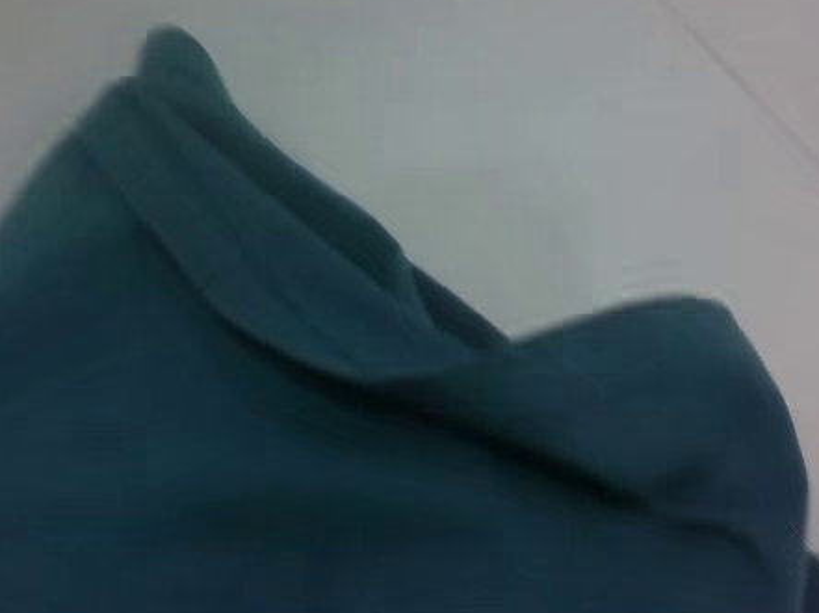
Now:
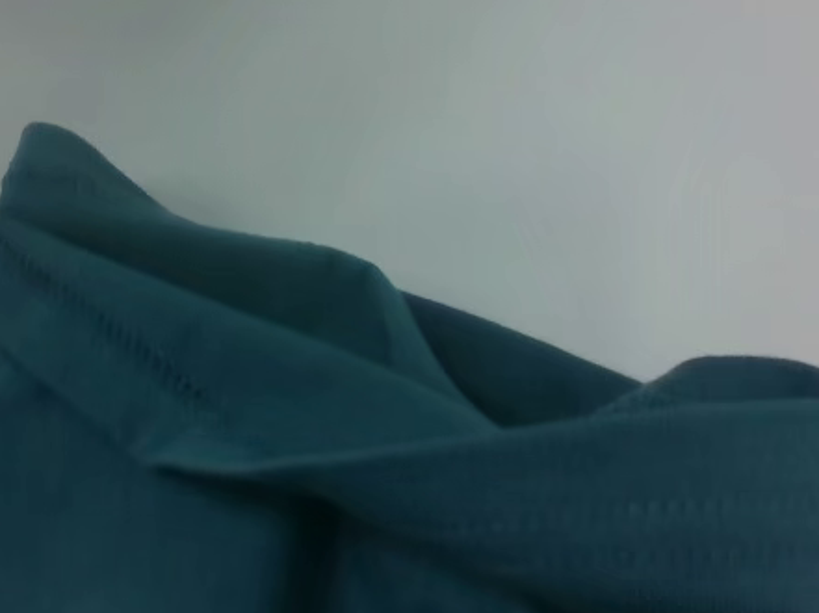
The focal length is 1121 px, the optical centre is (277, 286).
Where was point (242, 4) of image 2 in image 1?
out of view
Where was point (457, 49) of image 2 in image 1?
[362, 19]
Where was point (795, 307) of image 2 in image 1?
[576, 275]
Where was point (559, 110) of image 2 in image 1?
[432, 87]
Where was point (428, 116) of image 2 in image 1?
[329, 65]
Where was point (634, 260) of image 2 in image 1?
[465, 214]
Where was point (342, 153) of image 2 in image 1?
[255, 77]
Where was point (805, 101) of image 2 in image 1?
[616, 126]
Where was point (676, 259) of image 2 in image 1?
[497, 220]
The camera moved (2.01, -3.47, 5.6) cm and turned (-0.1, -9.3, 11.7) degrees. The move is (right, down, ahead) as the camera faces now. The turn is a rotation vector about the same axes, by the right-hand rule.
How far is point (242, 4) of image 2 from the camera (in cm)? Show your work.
Match in image 1: out of view, so can't triangulate
Depth by eye ≈ 31.9 cm
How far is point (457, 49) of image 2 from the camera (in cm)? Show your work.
Match in image 1: (362, 19)
Lens distortion: small
Corrected for the turn = (362, 19) rotated by (0.1, 9.3, -11.7) degrees = (490, -20)
Disparity in y = -20 - 49 = -69 px
Pixels from centre = -20 - 286 = -306 px
Depth = (focal length × move down - pixels from centre × move ahead) / disparity = (1121 × (-3.47) - (-306) × 5.6) / (-69) = (-3889.87 - (-1713.6)) / (-69) = -2176.27 / (-69) = 31.5 cm
